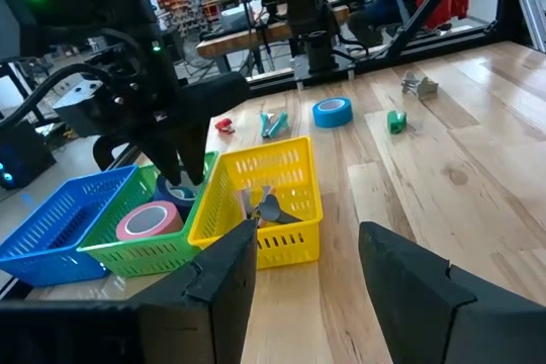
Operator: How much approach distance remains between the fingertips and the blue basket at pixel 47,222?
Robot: 26.3 centimeters.
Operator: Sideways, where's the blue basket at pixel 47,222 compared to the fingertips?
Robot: Left by 30.0 centimeters.
